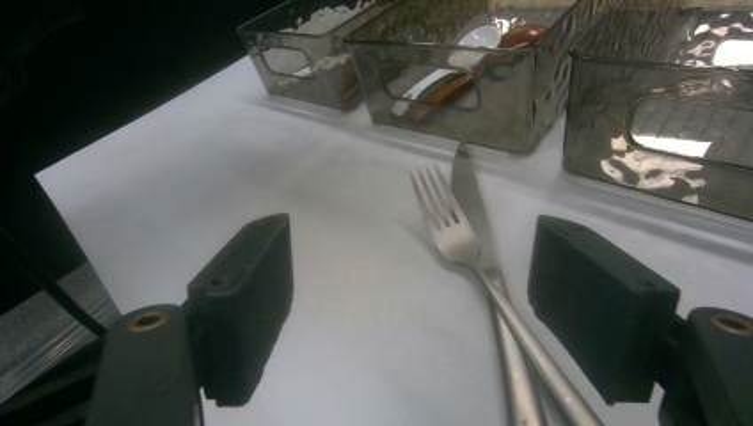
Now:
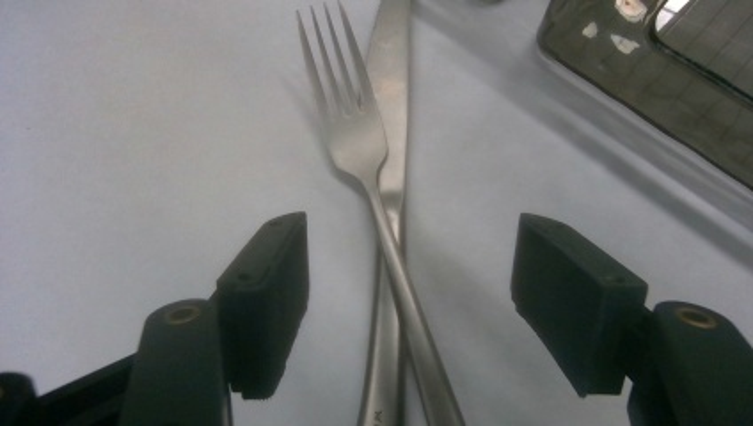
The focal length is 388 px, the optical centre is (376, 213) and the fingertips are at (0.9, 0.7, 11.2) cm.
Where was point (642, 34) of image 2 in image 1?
[632, 149]
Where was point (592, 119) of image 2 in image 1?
[621, 205]
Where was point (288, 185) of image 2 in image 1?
[412, 279]
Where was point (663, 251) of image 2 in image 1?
[715, 277]
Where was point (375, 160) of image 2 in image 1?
[473, 250]
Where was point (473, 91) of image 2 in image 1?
[528, 203]
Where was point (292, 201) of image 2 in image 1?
[417, 289]
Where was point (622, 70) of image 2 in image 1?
[630, 172]
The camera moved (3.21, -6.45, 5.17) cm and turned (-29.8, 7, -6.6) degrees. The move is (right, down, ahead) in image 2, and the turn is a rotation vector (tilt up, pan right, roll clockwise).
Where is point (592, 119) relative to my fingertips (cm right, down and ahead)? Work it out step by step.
Match in image 1: (621, 205)
Lens distortion: small
With the camera's turn undone = (621, 205) rotated by (29.8, -7, 6.6) degrees = (598, 20)
Shift in y = 20 − 119 = -99 px
Pixels from centre = 20 − 213 = -193 px
Depth = (focal length × move down − pixels from centre × move ahead) ÷ shift = (388 × (-6.45) − (-193) × 5.17) ÷ (-99) = (-2502.6 − (-997.81)) ÷ (-99) = -1504.79 ÷ (-99) = 15.2 cm
Right of the camera = (x − centre x) × depth ÷ focal length = (592 − 376) × 15.2 ÷ 388 = 8.5 cm
Down from the camera = (y − centre y) × depth ÷ focal length = (119 − 213) × 15.2 ÷ 388 = -3.7 cm
From the fingertips = (right, down, depth) − fingertips = (8.5, -3.7, 15.2) − (0.9, 0.7, 11.2) = (7.6, -4.4, 4.0) cm
Between the fingers? no
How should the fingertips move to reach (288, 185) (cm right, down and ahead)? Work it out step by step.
Match in image 1: (412, 279)
Lens distortion: small
With the camera's turn undone = (412, 279) rotated by (29.8, -7, 6.6) degrees = (368, 72)
Shift in y = 72 − 185 = -113 px
Pixels from centre = 72 − 213 = -141 px
Depth = (focal length × move down − pixels from centre × move ahead) ÷ shift = (388 × (-6.45) − (-141) × 5.17) ÷ (-113) = (-2502.6 − (-728.97)) ÷ (-113) = -1773.63 ÷ (-113) = 15.7 cm
Right of the camera = (x − centre x) × depth ÷ focal length = (288 − 376) × 15.7 ÷ 388 = -3.6 cm
Down from the camera = (y − centre y) × depth ÷ focal length = (185 − 213) × 15.7 ÷ 388 = -1.1 cm
From the fingertips = (right, down, depth) − fingertips = (-3.6, -1.1, 15.7) − (0.9, 0.7, 11.2) = (-4.5, -1.8, 4.5) cm
Between the fingers? no
